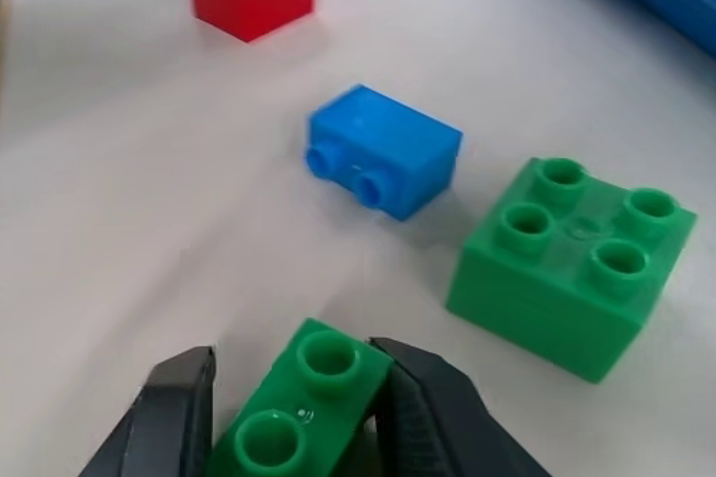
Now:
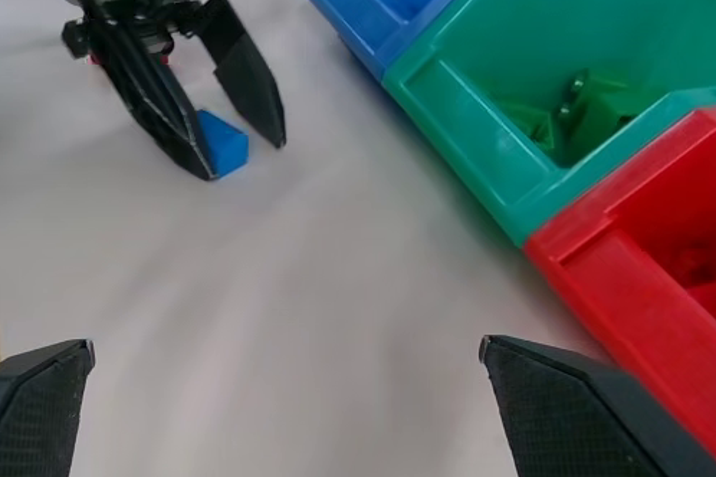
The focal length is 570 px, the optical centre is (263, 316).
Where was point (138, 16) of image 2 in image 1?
out of view
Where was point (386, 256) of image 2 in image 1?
out of view
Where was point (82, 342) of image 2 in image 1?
on the gripper
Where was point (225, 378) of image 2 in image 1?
out of view
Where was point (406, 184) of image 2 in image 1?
out of view
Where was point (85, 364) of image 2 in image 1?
on the gripper
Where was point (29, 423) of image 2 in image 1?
on the gripper
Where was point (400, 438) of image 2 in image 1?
out of view
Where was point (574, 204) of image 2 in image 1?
out of view
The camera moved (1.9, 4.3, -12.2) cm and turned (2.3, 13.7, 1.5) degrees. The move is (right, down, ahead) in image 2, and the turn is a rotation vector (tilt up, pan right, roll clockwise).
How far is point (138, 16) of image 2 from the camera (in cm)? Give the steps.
Same point in image 1: out of view, so can't triangulate
Depth by eye ≈ 25.0 cm
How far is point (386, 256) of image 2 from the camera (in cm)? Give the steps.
Same point in image 1: out of view, so can't triangulate
Depth by eye ≈ 24.2 cm
